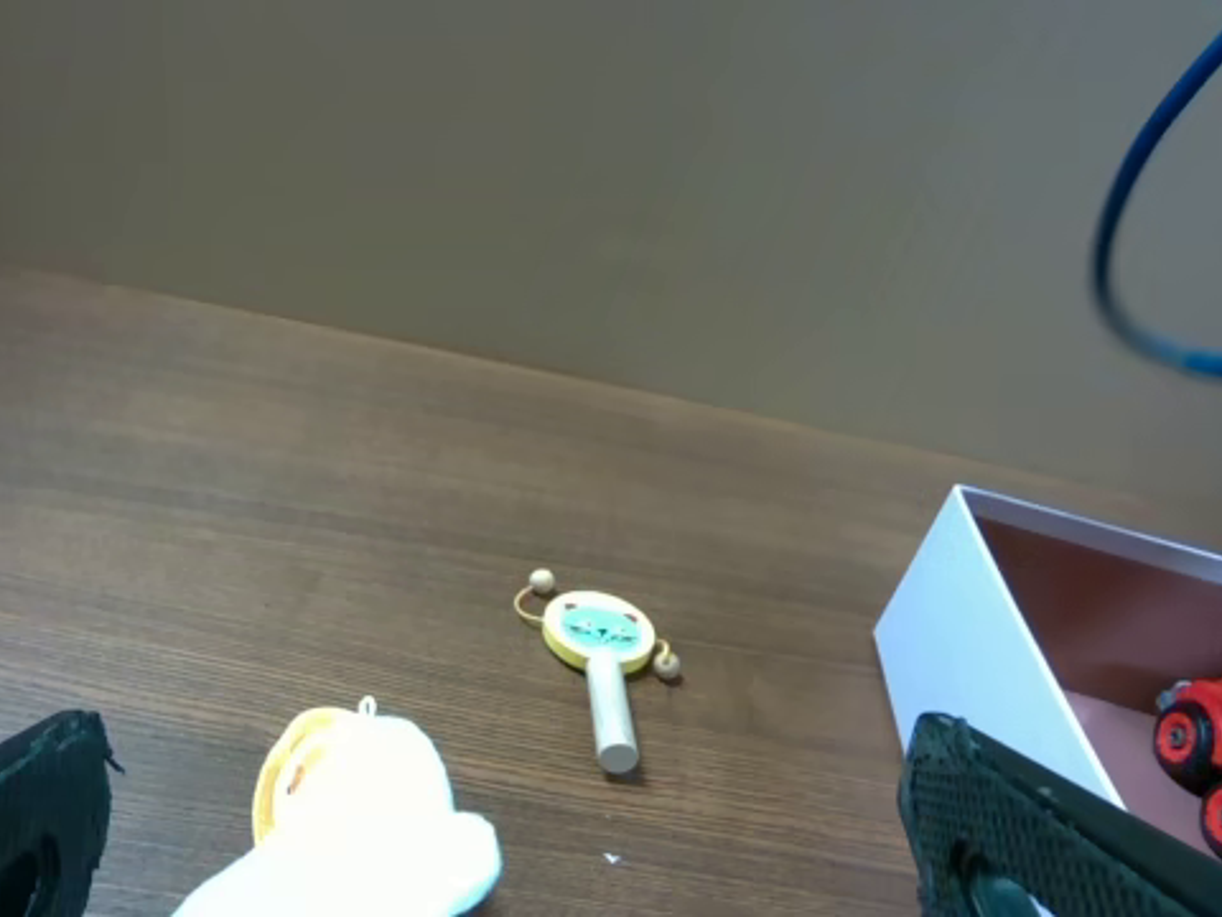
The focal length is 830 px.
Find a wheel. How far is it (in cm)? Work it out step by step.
Location: (1185, 734)
Edge pixels: (1181, 701), (1186, 787)
Span in the image = √((1186 - 1181)² + (787 - 701)²) = 86 px
Actual span ≈ 3.6 cm
Depth = focal length × actual span / span in the image = 830 × 3.6 / 86 = 34.7 cm
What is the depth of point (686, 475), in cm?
52.6
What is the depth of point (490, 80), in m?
0.529
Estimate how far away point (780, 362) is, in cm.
60.9
